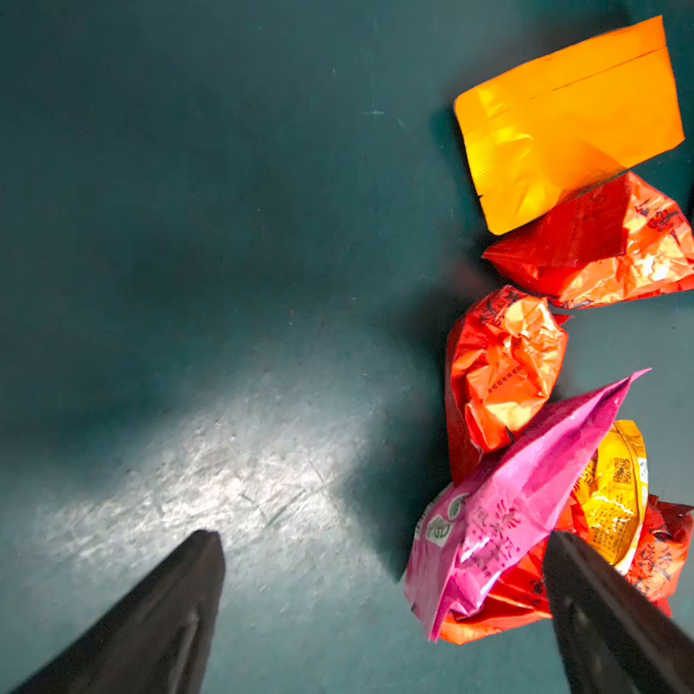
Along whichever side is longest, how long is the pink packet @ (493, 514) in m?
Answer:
My estimate is 0.120 m.
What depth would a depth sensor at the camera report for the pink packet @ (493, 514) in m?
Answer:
The camera is 0.147 m from the pink packet @ (493, 514).
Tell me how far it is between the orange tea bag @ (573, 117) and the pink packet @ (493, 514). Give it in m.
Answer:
Looks like 0.156 m.
